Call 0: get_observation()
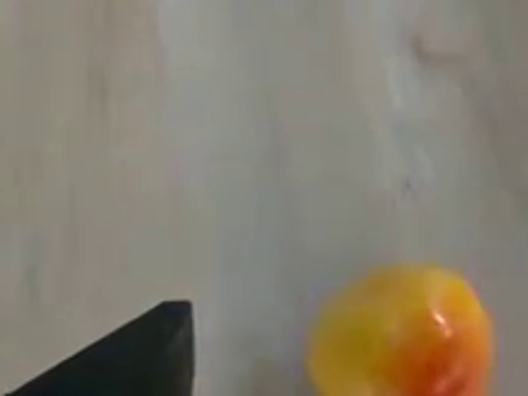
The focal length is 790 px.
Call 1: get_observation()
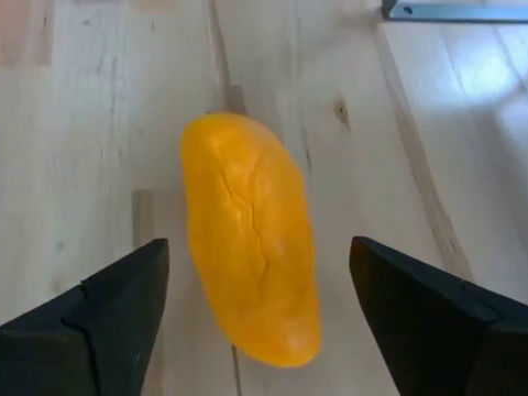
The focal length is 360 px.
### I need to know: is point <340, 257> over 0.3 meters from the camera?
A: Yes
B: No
B

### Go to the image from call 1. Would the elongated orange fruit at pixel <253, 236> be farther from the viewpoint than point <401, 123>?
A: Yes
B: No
B

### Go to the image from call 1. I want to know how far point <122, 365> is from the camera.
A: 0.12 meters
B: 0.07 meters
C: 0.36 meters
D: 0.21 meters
B

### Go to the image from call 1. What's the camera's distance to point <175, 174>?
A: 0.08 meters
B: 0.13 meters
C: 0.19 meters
C

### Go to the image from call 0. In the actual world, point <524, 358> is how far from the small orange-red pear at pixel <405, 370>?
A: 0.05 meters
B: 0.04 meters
B

